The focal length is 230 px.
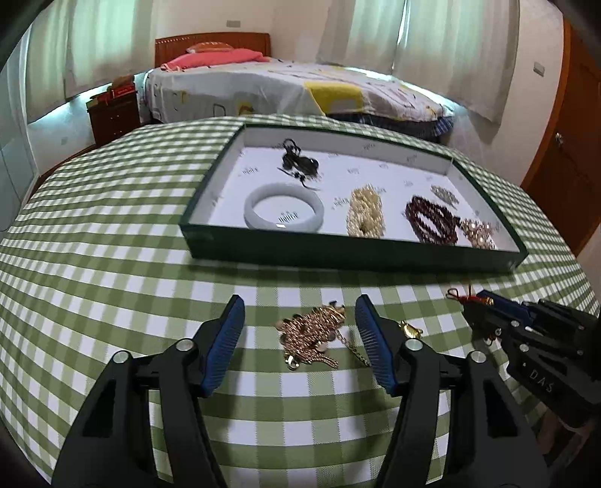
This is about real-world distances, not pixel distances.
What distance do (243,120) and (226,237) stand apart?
347 mm

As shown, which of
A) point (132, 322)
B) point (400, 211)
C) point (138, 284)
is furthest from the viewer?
point (400, 211)

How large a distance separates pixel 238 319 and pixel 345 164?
0.244 m

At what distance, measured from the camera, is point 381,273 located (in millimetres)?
170

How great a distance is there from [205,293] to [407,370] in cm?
12.7

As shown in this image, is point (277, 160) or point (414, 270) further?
point (277, 160)

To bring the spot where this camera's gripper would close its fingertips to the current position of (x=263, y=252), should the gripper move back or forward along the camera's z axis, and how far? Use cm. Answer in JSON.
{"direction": "forward", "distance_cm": 2.3}

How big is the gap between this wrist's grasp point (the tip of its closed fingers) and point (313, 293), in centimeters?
2.4

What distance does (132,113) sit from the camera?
51.40 inches

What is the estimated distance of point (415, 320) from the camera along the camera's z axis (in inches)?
5.62

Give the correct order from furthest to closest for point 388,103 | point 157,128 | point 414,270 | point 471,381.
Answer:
point 388,103
point 157,128
point 414,270
point 471,381

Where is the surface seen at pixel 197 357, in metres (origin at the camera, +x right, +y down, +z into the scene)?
(-0.038, 0.042, 0.070)

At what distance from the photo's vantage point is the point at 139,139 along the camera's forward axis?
0.326 metres

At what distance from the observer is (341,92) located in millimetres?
516

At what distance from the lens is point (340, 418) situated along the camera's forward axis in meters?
0.096

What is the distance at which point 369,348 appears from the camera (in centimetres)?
9.2

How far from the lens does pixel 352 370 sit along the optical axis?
117mm

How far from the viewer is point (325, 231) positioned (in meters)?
0.195

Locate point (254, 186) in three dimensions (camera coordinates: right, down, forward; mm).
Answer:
(-48, -58, 230)

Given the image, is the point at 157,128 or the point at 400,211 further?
the point at 157,128

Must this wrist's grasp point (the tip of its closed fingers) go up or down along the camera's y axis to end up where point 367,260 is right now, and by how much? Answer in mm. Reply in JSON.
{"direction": "up", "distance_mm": 22}

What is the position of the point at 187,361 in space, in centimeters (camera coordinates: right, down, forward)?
(-4.0, 4.1, 6.6)

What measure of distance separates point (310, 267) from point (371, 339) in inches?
3.22

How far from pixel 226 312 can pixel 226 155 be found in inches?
7.18

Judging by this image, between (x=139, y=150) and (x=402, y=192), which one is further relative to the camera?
(x=139, y=150)

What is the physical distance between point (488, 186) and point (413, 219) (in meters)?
0.321

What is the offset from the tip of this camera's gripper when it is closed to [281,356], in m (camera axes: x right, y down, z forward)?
(-0.011, 0.030, -0.010)
